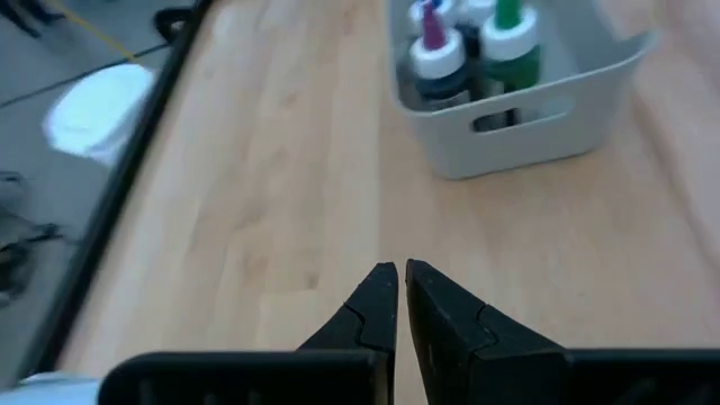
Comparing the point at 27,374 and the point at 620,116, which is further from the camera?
the point at 27,374

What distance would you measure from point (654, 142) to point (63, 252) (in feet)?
7.55

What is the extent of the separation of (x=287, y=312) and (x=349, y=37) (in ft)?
1.06

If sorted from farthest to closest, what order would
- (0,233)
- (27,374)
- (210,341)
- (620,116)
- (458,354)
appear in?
(0,233) → (27,374) → (210,341) → (620,116) → (458,354)

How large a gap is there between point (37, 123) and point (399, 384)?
3.57 m

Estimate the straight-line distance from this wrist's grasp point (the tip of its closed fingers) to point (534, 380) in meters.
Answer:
0.07

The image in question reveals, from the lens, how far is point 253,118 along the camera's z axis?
16.42 inches

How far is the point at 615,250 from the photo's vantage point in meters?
0.22

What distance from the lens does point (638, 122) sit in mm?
253

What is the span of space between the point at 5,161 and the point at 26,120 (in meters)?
0.43

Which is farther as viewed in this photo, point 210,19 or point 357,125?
point 210,19

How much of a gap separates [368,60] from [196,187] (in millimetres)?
232

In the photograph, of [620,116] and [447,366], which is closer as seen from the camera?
[447,366]

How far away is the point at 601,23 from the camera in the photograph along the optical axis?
232 millimetres

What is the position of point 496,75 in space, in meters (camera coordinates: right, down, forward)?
(0.080, -0.078, 0.216)

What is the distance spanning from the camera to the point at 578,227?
0.760ft

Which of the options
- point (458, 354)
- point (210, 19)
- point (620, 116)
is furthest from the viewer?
point (210, 19)

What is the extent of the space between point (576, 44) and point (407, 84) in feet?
0.49

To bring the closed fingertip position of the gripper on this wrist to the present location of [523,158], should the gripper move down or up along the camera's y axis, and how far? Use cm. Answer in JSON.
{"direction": "up", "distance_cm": 5.3}

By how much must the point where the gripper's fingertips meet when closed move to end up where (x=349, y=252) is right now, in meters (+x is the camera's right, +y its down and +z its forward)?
(-0.021, 0.016, 0.174)

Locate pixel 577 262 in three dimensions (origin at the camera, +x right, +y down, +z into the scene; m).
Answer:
(0.132, 0.034, 0.222)

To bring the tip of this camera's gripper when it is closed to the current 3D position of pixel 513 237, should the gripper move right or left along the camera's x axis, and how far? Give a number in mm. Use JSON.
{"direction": "right", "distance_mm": 91}

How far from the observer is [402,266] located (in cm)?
26.2

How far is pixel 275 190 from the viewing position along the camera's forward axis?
0.35m

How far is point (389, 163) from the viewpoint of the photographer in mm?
313

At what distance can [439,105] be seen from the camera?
0.763 ft

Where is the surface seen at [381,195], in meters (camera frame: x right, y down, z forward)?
(0.015, -0.010, 0.299)
